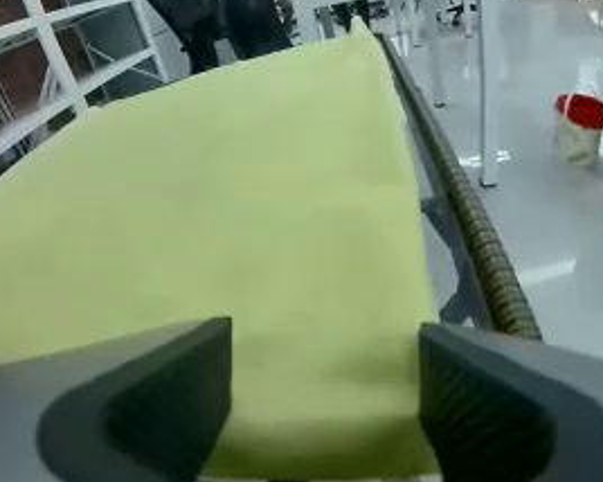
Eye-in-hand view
> Give the depth of the spot at pixel (70, 57) relative to the camera. Answer in m. Digits only.
2.05
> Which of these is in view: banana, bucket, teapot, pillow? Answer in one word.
Bucket
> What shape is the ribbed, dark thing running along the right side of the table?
Long and tube-like
> Which is nearer to the camera, would you say: the spot at pixel (73, 3) or the desk at (482, 266)?
desk at (482, 266)
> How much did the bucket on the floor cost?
Can't tell from the photo
